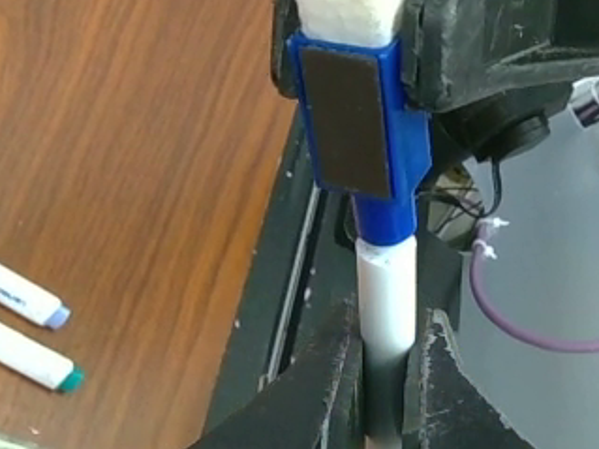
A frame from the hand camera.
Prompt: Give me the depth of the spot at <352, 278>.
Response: Approximately 46 centimeters.

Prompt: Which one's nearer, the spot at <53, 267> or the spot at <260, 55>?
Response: I'd say the spot at <53, 267>.

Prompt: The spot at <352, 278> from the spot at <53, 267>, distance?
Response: About 18 centimeters apart.

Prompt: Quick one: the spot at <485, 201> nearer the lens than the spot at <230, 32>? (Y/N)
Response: N

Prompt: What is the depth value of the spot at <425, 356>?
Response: About 11 centimeters from the camera.

